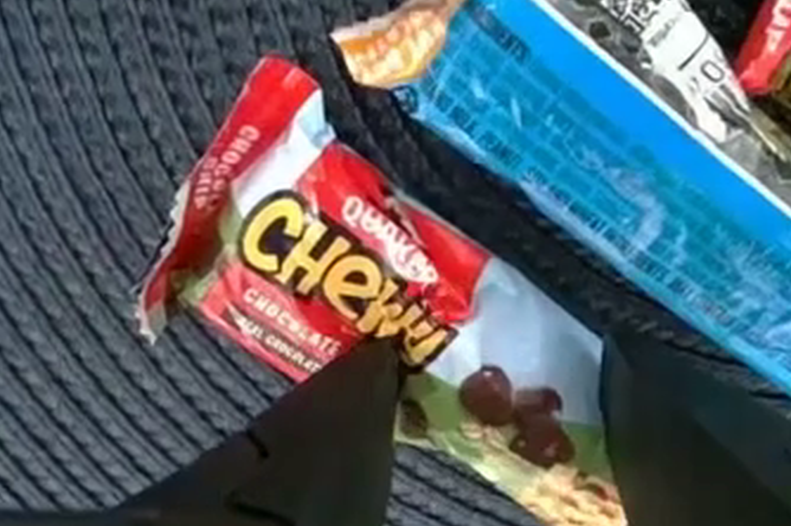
**Question:** To be horizontally centred in the wrist-camera photo, does the blue bar at x=687, y=209 need to move right or left?
**Answer:** left

**Question:** Is the red Chewy bar at x=344, y=287 inside the sphere of radius 40 mm centered on the gripper fingertips?
**Answer:** yes

